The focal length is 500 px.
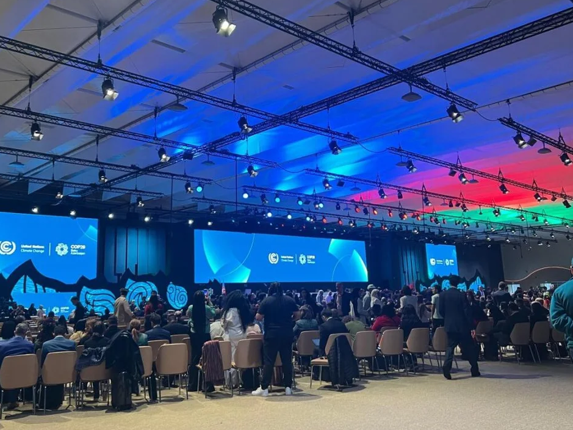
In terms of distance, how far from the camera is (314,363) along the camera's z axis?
760cm

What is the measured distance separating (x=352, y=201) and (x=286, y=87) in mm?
10105

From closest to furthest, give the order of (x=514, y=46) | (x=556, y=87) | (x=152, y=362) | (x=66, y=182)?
(x=152, y=362)
(x=514, y=46)
(x=556, y=87)
(x=66, y=182)

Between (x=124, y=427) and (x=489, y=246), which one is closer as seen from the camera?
(x=124, y=427)

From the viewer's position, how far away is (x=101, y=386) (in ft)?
25.2

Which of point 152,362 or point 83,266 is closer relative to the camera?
point 152,362

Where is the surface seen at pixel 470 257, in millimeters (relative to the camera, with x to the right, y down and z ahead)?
(12486, 2853, 34792)

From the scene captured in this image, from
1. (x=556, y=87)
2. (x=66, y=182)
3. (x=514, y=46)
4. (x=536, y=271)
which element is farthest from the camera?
(x=536, y=271)

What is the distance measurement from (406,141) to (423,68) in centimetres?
476

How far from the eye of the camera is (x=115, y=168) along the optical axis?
13.3 meters

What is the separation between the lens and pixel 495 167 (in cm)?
1568

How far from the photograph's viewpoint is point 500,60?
8.74 metres

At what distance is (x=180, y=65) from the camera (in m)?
8.27

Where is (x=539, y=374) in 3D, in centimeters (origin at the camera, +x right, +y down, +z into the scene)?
(395, 248, 816)

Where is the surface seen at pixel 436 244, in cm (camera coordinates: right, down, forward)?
(901, 177, 3080)

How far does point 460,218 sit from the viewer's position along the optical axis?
2468 cm

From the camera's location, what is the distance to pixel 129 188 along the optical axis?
16939 mm

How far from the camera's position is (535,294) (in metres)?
19.7

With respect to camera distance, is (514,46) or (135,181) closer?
(514,46)

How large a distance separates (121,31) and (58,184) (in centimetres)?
970

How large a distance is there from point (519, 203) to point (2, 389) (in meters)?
20.6

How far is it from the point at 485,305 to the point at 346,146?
5.59 metres

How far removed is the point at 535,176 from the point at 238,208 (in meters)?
11.0
